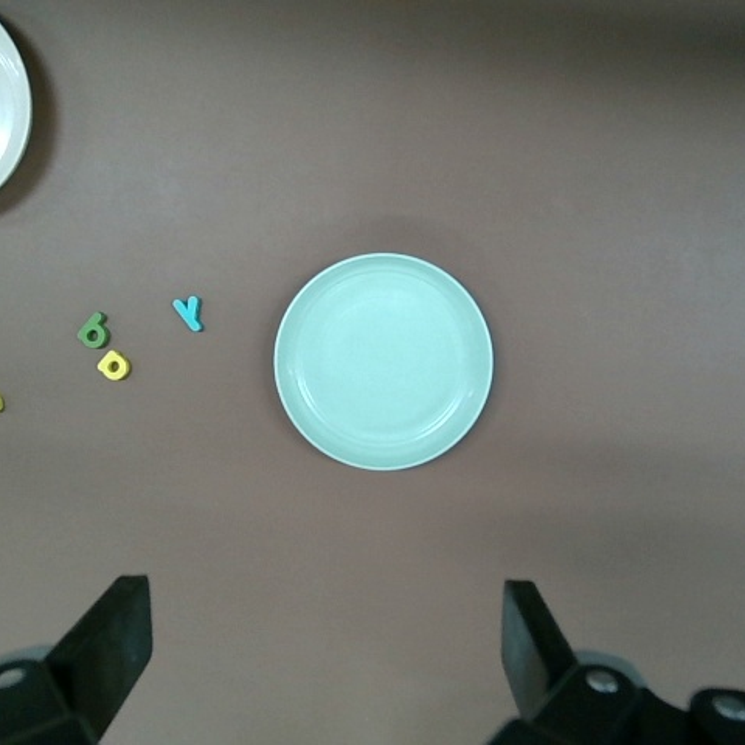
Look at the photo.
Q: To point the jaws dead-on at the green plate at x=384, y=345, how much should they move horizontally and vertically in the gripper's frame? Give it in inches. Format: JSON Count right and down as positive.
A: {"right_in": 1.0, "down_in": -1.6}
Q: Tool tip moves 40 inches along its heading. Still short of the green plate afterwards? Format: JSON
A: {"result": false}
